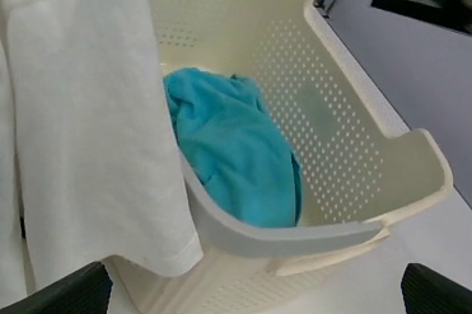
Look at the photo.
[request] Pick the basket seen at (388, 159) as your reference: is the white t-shirt seen at (6, 95) to the left or to the right in the frame? Format: JSON
[reply] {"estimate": "left"}
[request] Depth from the camera, the basket seen at (388, 159) as reference: is the white t-shirt seen at (6, 95) closer or farther? Format: JSON
[reply] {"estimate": "closer"}
